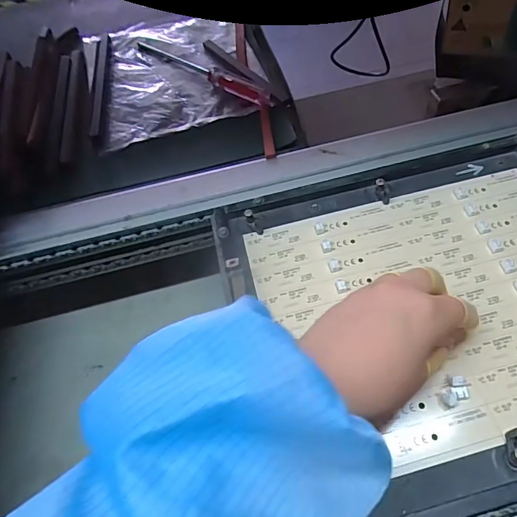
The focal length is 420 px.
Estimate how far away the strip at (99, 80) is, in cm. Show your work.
Edge pixels: (103, 35), (94, 139)
Real size parallel to the image plane ≈ 12.7 cm
Size in the image = sqrt((103 - 94)^2 + (139 - 35)^2) = 104 px
Distance from the camera = focal length * real size / size in the image = 420 * 12.7 / 104 = 51.3 cm
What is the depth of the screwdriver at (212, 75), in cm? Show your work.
Edge pixels: (138, 42), (270, 101)
Real size parallel to the image plane ≈ 17.1 cm
Size in the image = sqrt((270 - 138)^2 + (101 - 42)^2) = 145 px
Distance from the camera = focal length * real size / size in the image = 420 * 17.1 / 145 = 49.5 cm
